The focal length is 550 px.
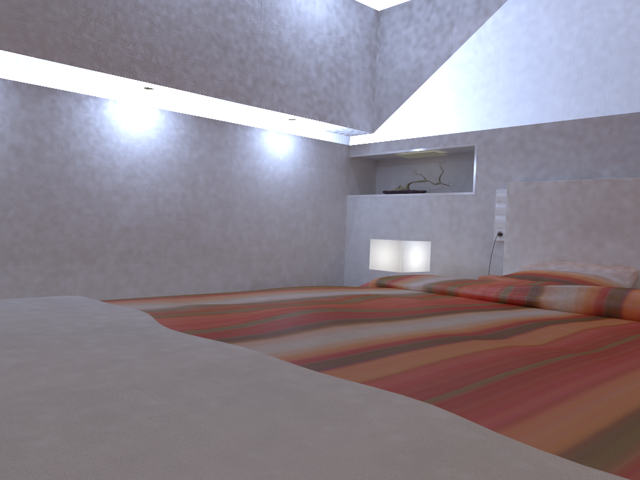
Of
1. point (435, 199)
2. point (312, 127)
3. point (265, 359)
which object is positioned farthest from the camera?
point (312, 127)

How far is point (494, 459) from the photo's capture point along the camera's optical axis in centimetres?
47

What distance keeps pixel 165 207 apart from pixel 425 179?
5.59 ft

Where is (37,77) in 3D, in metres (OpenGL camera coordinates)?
(-1.30, 0.75, -2.54)

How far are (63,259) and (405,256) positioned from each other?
171cm

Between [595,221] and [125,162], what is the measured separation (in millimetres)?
2336

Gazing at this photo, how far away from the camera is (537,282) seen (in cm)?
200

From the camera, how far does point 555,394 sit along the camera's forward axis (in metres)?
0.73

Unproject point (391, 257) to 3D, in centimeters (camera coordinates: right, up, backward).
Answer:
(38, -9, -297)

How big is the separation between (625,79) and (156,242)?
8.15 feet

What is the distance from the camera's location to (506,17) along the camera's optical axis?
3.09 m

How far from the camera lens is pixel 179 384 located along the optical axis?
2.19 ft

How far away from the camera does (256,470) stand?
17.1 inches

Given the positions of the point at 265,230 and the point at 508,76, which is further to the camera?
the point at 265,230

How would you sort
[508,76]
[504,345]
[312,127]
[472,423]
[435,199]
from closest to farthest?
[472,423]
[504,345]
[508,76]
[435,199]
[312,127]

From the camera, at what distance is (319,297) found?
1.70 metres

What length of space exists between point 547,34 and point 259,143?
172 centimetres

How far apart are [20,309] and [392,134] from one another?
2.90m

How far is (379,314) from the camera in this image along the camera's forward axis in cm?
138

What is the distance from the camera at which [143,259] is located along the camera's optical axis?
9.61 ft

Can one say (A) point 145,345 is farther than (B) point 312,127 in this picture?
No

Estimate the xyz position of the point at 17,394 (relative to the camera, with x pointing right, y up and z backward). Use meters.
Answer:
(-0.33, -0.17, -0.61)

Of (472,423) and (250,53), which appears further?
(250,53)
